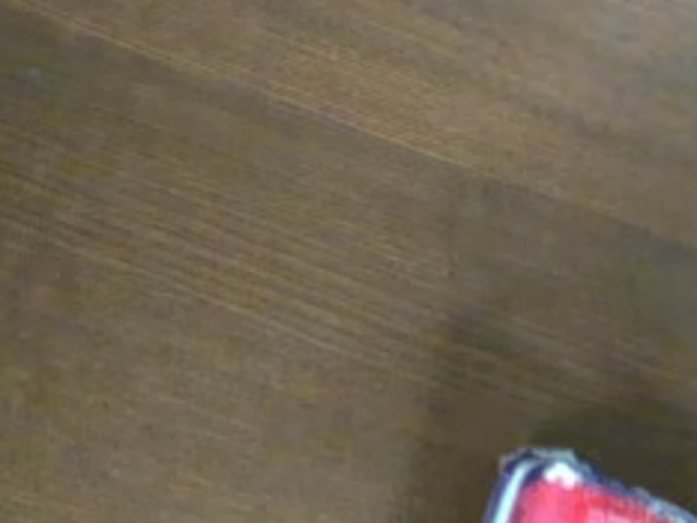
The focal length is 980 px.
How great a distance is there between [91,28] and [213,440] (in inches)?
7.97

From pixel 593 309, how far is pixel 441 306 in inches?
2.94

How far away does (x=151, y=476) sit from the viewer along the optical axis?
42.4cm

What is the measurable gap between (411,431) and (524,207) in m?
0.122

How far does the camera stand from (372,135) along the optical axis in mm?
475

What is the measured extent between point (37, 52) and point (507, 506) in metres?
0.295

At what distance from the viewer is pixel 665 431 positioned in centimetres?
46.9

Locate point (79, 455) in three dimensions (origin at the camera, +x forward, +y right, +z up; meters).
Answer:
(0.421, -0.121, -0.087)

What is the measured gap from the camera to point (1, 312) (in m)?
0.428

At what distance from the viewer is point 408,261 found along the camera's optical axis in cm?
46.6

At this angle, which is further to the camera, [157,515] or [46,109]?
[46,109]

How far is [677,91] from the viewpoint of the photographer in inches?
19.94

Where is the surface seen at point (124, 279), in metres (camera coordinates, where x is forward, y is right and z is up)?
(0.441, -0.103, -0.009)

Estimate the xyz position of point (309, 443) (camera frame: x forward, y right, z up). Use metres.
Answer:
(0.440, -0.018, -0.084)

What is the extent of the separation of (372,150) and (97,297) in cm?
14.7

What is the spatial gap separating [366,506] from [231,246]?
135 millimetres

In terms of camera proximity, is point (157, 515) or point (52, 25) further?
point (52, 25)

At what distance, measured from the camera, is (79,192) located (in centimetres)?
44.6

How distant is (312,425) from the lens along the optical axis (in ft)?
1.449

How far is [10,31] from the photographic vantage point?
456mm
